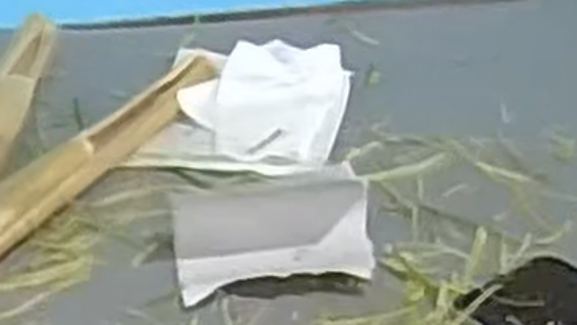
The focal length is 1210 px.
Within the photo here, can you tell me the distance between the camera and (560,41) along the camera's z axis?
34.06 inches

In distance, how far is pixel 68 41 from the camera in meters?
0.90

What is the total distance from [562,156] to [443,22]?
15.6 centimetres

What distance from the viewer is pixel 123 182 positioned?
71.2cm

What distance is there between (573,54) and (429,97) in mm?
106

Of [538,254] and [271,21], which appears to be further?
[271,21]

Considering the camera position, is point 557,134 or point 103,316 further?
point 557,134

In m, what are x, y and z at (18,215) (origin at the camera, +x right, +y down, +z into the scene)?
(-0.143, 0.028, 0.640)

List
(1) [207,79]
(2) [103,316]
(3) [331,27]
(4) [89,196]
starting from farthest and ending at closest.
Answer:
(3) [331,27] > (1) [207,79] > (4) [89,196] > (2) [103,316]

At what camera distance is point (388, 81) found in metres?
0.90

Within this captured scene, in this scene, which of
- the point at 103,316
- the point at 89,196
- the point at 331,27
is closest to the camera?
the point at 103,316

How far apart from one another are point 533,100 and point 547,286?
27.4cm

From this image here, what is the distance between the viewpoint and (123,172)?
72.1 centimetres

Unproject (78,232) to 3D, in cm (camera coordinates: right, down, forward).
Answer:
(-11.6, 3.9, 66.6)

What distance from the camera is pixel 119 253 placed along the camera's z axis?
0.66 m

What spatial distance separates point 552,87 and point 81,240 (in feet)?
1.21

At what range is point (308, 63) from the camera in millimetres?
827

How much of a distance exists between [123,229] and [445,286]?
0.597 ft

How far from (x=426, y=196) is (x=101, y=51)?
313 millimetres

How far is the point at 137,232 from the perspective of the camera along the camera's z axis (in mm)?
670

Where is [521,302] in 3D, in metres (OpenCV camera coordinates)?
(0.114, 0.068, 0.596)

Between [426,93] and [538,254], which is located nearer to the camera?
[538,254]

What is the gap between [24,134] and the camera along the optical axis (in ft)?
2.49
